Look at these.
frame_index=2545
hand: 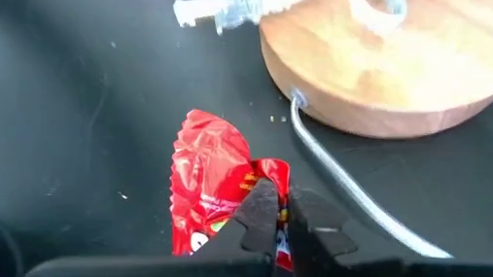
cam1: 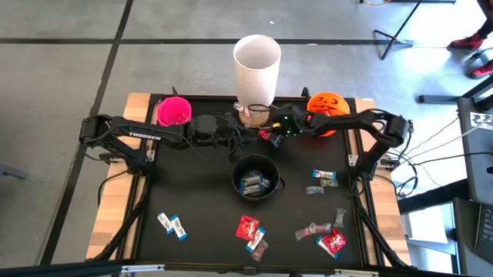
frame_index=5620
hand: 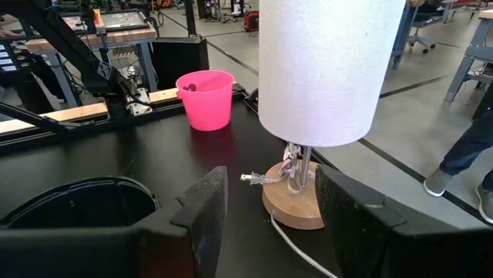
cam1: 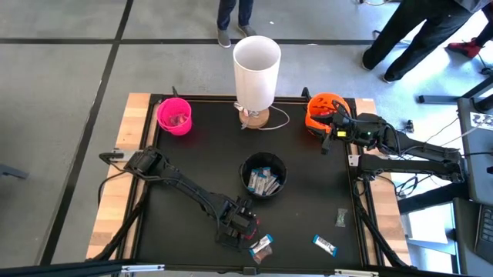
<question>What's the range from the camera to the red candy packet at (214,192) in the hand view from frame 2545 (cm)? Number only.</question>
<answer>11</answer>
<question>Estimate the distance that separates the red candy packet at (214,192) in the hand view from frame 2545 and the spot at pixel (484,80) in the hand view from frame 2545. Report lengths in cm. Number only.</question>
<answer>12</answer>
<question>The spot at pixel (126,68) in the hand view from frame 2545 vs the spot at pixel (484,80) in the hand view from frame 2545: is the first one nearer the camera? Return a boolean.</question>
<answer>False</answer>
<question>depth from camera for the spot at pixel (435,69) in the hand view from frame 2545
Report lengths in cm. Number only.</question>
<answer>13</answer>
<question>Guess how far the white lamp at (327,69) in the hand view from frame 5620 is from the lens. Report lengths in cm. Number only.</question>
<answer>25</answer>
